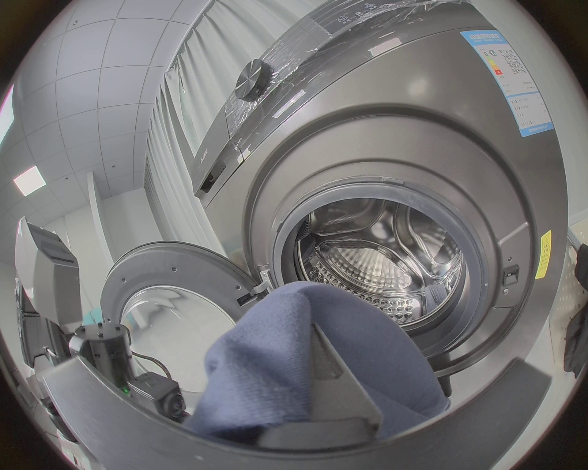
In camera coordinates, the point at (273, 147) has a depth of 7.4 inches.
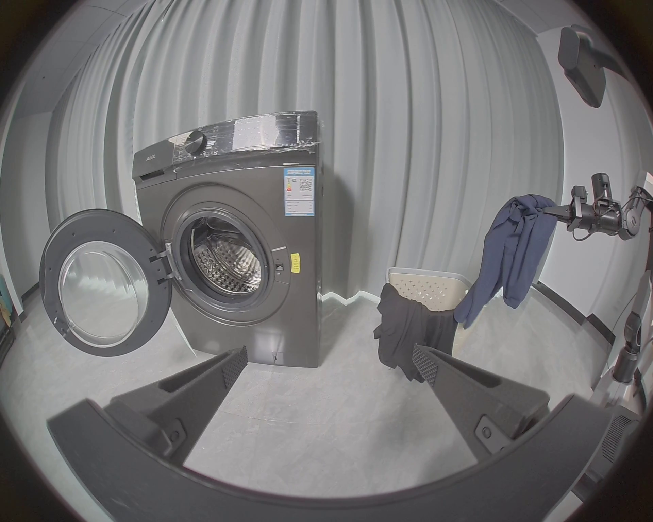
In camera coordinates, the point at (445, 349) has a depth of 19.6 inches.
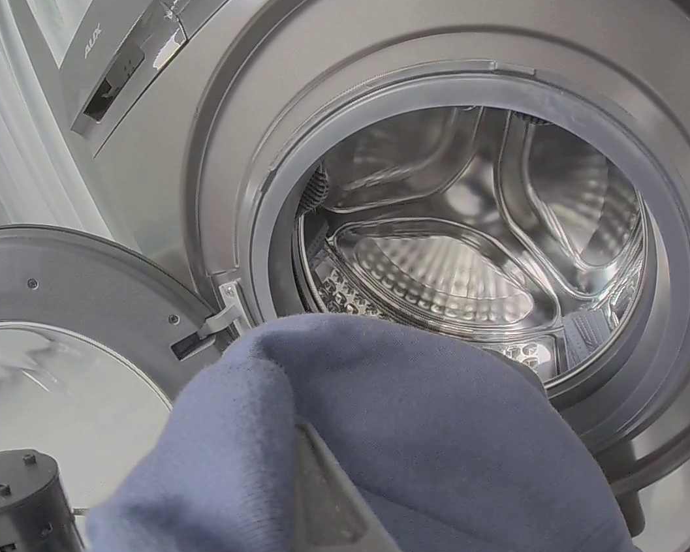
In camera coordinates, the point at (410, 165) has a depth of 18.5 inches.
